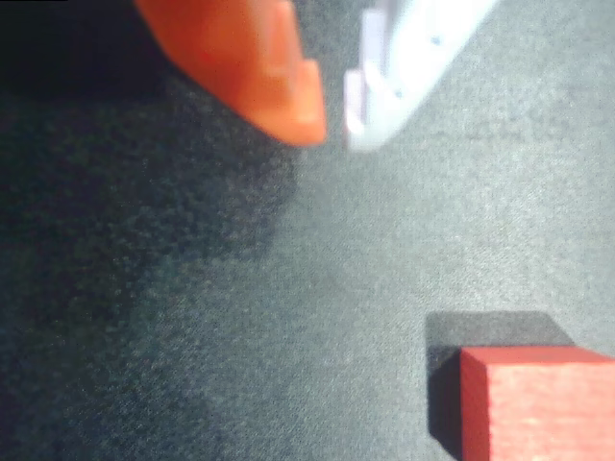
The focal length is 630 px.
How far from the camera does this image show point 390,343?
0.135 meters

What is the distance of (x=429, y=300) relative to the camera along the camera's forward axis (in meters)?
0.136

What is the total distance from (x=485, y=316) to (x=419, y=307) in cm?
1.5

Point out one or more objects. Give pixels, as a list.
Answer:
- red cube (538, 404)

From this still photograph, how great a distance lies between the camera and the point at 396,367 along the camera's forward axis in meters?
0.135

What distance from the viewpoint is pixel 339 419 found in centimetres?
13.3

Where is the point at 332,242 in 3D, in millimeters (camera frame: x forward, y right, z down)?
(137, 1, 3)

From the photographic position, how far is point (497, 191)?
0.457ft

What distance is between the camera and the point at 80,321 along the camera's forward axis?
13.5 centimetres

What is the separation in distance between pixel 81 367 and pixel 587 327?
0.111m

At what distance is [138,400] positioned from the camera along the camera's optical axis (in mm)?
133

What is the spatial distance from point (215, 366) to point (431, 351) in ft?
0.153

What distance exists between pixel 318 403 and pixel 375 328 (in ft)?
0.066

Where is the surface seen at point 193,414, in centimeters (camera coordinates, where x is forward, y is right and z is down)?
(13.3, -2.9, 4.0)

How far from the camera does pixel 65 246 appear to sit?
0.447 feet
